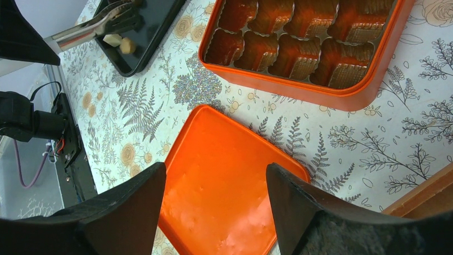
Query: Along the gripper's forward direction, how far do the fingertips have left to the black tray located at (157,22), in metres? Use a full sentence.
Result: Along where the gripper points, the separation between its tips and the black tray located at (157,22) is 0.357 m.
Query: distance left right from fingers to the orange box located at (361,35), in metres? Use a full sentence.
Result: The off-center distance of the orange box located at (361,35) from the gripper centerline is 0.142 m right.
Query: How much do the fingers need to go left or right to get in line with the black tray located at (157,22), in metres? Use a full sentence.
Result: The left/right gap between the gripper fingers and the black tray located at (157,22) measures 0.107 m left.
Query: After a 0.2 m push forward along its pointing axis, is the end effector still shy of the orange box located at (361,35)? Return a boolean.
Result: False
